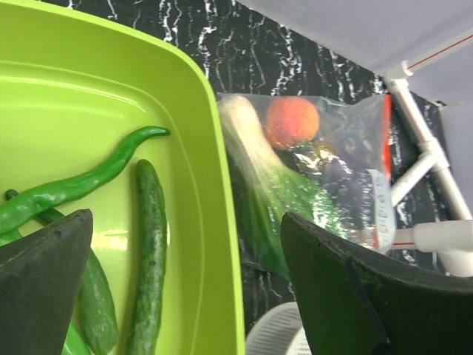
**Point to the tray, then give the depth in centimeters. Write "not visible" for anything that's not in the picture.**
(x=208, y=148), 32 cm

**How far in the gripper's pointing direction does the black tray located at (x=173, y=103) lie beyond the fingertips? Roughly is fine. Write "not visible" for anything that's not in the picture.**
not visible

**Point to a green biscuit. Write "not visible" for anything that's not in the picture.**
not visible

